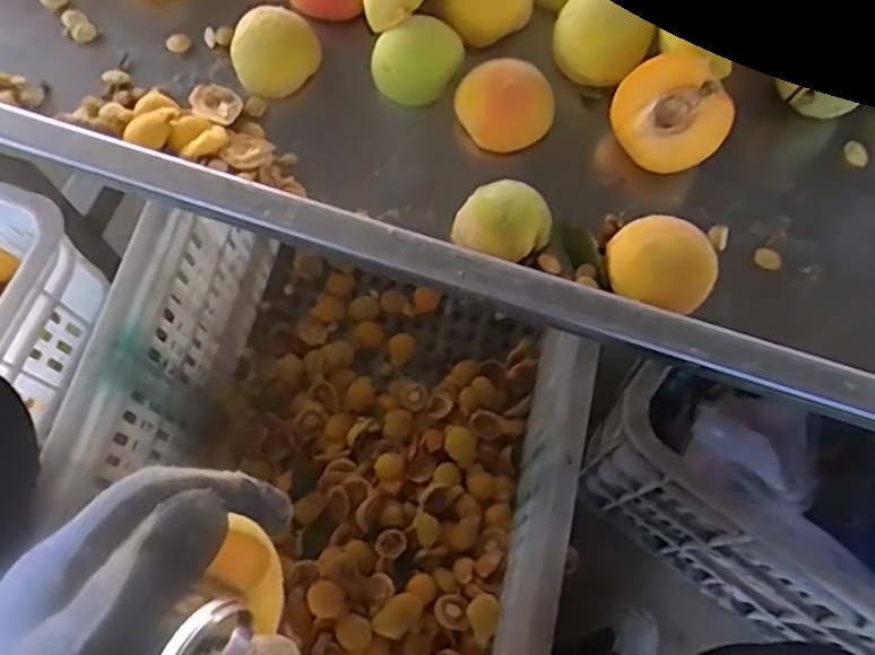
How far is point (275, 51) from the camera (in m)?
0.421
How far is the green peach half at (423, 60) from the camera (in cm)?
43.4
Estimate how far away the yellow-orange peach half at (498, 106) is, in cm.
42.0
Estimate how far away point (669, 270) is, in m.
0.370
